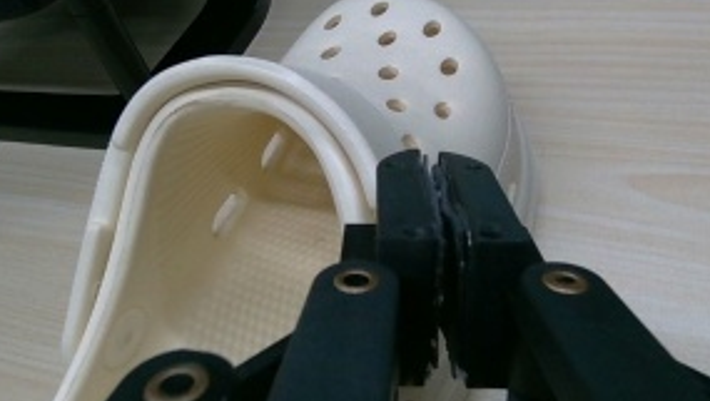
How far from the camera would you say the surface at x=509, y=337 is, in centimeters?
7.9 centimeters

